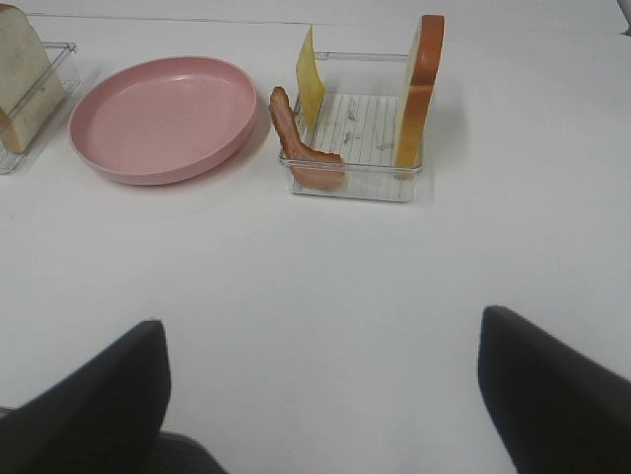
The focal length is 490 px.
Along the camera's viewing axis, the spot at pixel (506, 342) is 10.4 cm out.
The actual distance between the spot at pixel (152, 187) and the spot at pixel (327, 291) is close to 22.2 cm.
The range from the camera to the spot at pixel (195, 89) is 60.7 cm.
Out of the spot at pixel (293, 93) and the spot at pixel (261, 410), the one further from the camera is the spot at pixel (293, 93).
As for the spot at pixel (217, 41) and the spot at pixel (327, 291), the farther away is the spot at pixel (217, 41).
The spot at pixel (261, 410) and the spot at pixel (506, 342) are 28.4 cm apart.
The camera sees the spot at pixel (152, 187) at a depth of 50.8 cm.
